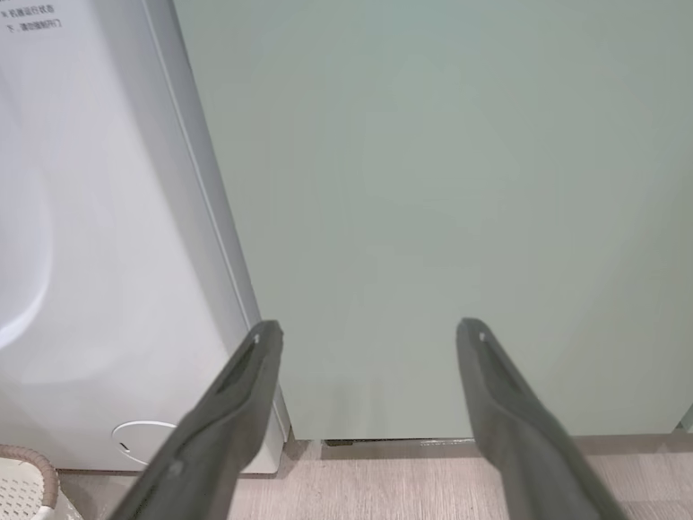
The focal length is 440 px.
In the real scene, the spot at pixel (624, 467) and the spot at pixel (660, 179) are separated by 416 millimeters, point to point.
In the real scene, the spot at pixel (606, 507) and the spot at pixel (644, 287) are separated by 342 millimeters, point to point.
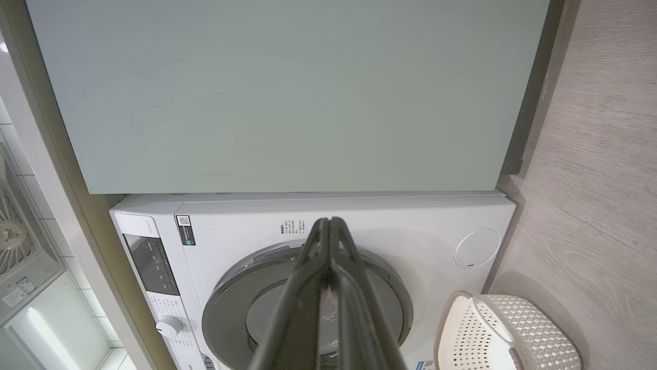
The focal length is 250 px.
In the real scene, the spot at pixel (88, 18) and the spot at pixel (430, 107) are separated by 555 millimeters, point to point.
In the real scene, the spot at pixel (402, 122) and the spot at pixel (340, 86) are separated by 129 millimeters, point to point.
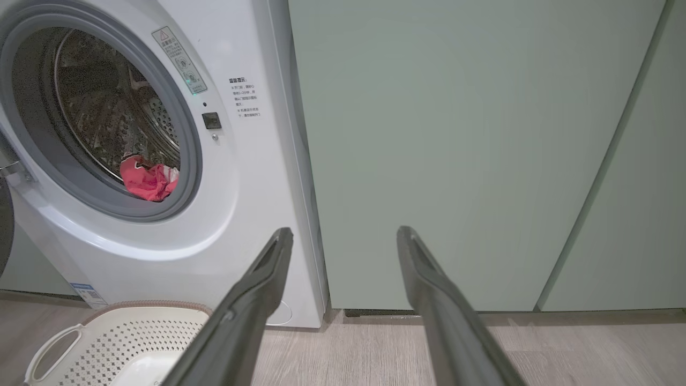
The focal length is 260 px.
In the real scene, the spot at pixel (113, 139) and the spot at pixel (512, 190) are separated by 763 millimeters, point to point.
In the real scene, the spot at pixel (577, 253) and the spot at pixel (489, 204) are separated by 206 millimeters, point to point.
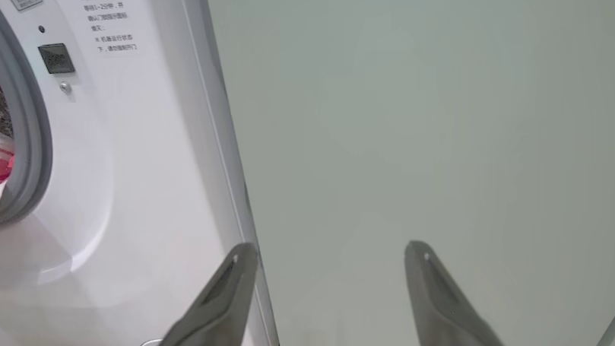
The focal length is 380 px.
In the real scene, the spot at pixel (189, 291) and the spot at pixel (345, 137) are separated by 257 millimeters, point to point.
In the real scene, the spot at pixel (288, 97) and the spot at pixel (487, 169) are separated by 187 millimeters, point to point.
